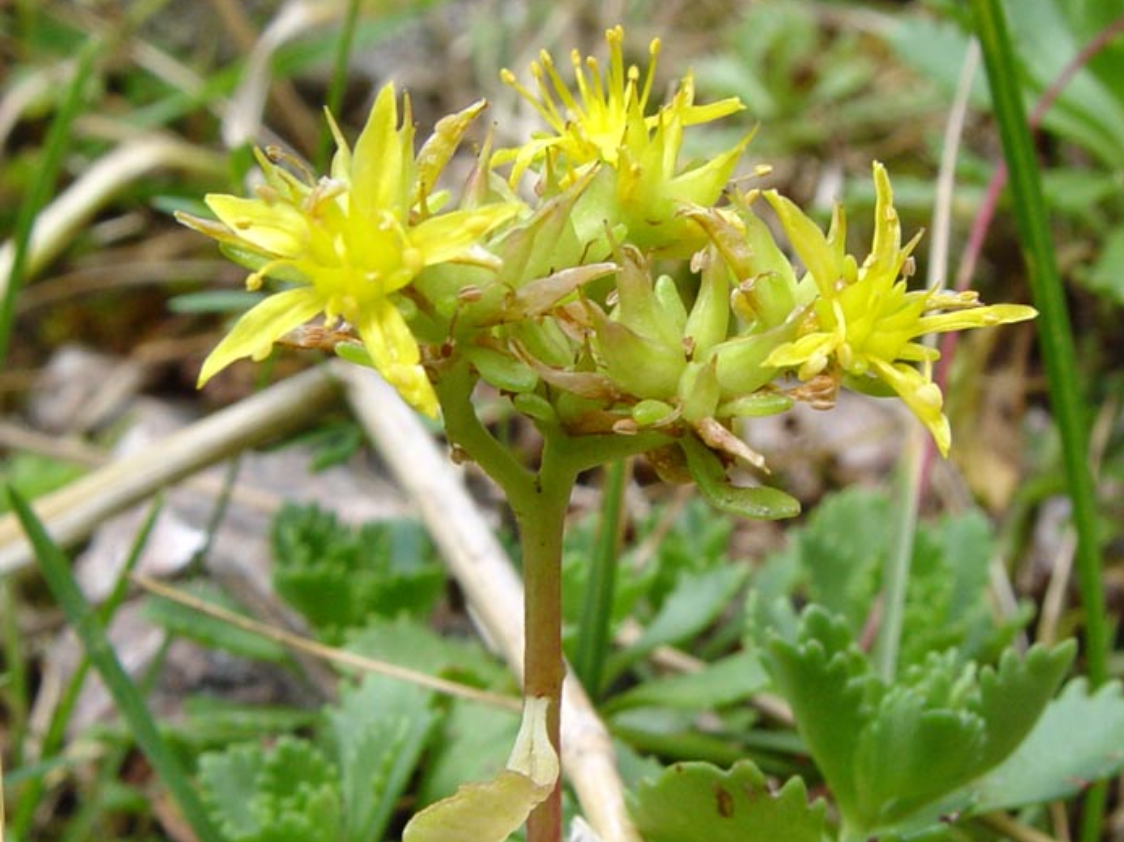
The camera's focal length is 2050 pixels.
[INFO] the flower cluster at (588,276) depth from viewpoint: 0.10 m
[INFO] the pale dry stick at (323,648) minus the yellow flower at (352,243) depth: 0.04 m
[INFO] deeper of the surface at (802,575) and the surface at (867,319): The surface at (802,575)
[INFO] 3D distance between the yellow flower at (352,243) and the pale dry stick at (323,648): 0.04 m
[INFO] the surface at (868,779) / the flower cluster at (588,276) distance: 0.04 m
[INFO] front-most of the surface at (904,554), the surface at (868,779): The surface at (868,779)
